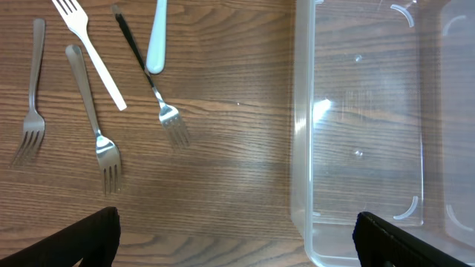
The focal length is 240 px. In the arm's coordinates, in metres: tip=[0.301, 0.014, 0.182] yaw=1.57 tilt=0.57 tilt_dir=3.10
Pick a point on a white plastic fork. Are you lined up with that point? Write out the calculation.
White plastic fork: pixel (75, 25)
Where the gripper would land: (232, 182)
Error right in the image ≈ -0.198 m
Error up in the image ≈ 0.188 m
Image right, in the arm's axes = (cos(yaw), sin(yaw)) = (cos(1.57), sin(1.57)) = (0.001, 1.000)
Image up, in the arm's axes = (-sin(yaw), cos(yaw)) = (-1.000, 0.001)
Move = error right * image right + error up * image up = -0.198 * (0.001, 1.000) + 0.188 * (-1.000, 0.001) = (-0.188, -0.198) m
Target = tip + move = (0.301, 0.014) + (-0.188, -0.198) = (0.113, -0.184) m
Distance to move = sqrt((-0.188)^2 + (-0.198)^2) = 0.273 m
Lined up (within 0.02 m)? 0.273 >= 0.02, so no
